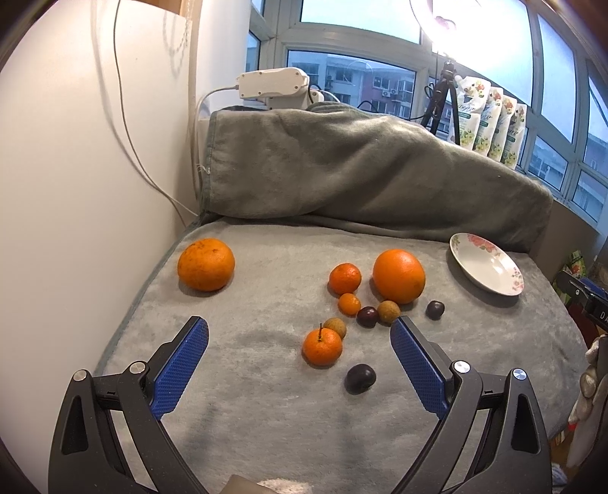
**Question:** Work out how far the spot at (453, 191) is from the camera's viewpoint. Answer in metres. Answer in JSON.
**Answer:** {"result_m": 0.356}

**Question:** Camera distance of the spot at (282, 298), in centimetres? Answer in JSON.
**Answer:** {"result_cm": 27.6}

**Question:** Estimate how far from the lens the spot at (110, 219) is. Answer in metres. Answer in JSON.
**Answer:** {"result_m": 0.197}

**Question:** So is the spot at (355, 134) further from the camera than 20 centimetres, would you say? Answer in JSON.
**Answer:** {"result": true}

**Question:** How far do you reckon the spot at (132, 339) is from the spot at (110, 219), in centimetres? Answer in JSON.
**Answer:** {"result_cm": 13.6}

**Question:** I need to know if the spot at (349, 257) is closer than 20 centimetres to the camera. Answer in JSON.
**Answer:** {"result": false}

